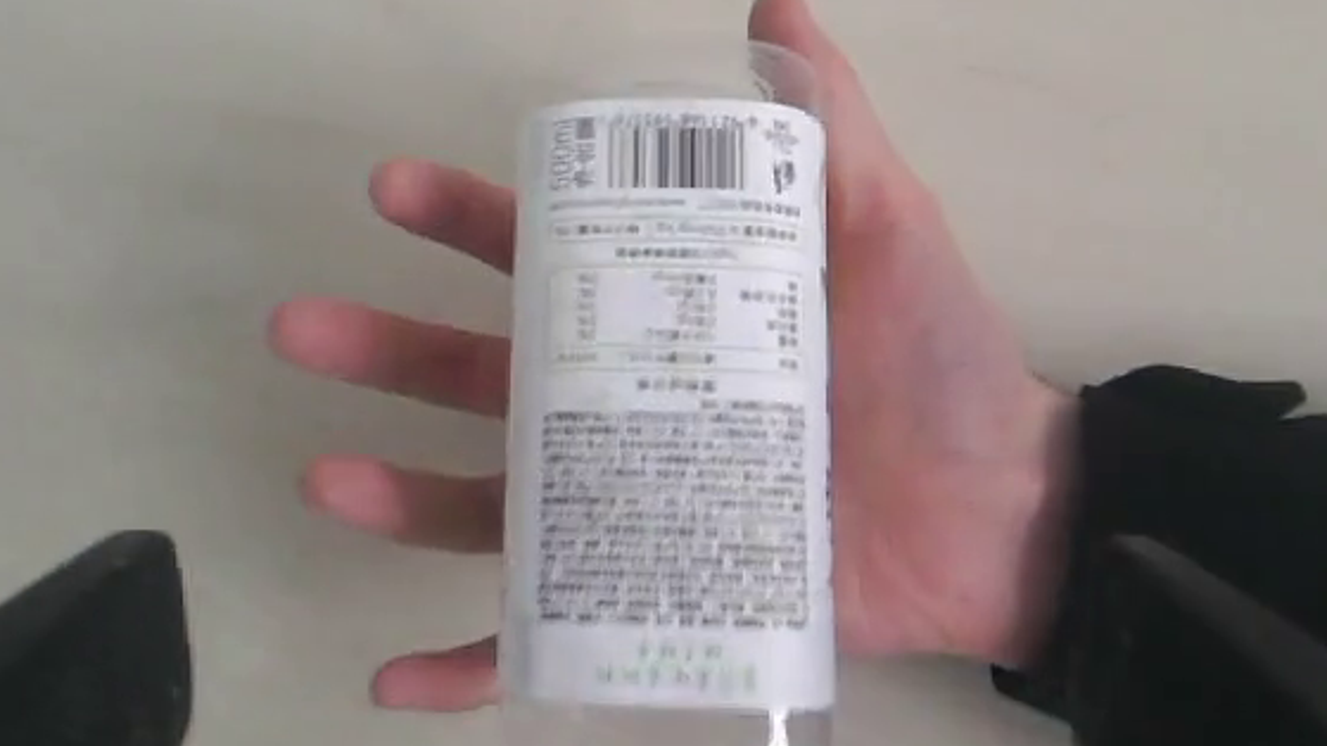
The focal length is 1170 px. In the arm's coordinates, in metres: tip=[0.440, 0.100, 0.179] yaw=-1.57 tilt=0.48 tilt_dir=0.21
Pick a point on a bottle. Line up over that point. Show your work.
Bottle: at (677, 438)
Where the gripper would land: (649, 561)
Error right in the picture ≈ 0.004 m
Error up in the picture ≈ 0.017 m
Picture right, in the arm's axes = (cos(yaw), sin(yaw)) = (cos(-1.57), sin(-1.57)) = (0.001, -1.000)
Picture up, in the arm's axes = (-sin(yaw), cos(yaw)) = (1.000, 0.001)
Move = error right × picture right + error up × picture up = 0.004 × (0.001, -1.000) + 0.017 × (1.000, 0.001) = (0.017, -0.004) m
Goal = tip + move = (0.440, 0.100) + (0.017, -0.004) = (0.457, 0.096) m
Length of the move = √(0.017² + (-0.004)²) = 0.017 m
Already lined up (within 0.02 m)? 0.017 < 0.02, so yes
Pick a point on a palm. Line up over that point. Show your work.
Palm: at (931, 462)
Where the gripper would land: (649, 561)
Error right in the picture ≈ 0.049 m
Error up in the picture ≈ 0.013 m
Picture right, in the arm's axes = (cos(yaw), sin(yaw)) = (cos(-1.57), sin(-1.57)) = (0.001, -1.000)
Picture up, in the arm's axes = (-sin(yaw), cos(yaw)) = (1.000, 0.001)
Move = error right × picture right + error up × picture up = 0.049 × (0.001, -1.000) + 0.013 × (1.000, 0.001) = (0.013, -0.049) m
Goal = tip + move = (0.440, 0.100) + (0.013, -0.049) = (0.453, 0.051) m
Length of the move = √(0.013² + (-0.049)²) = 0.051 m
Already lined up (within 0.02 m)? 0.051 ≥ 0.02, so no
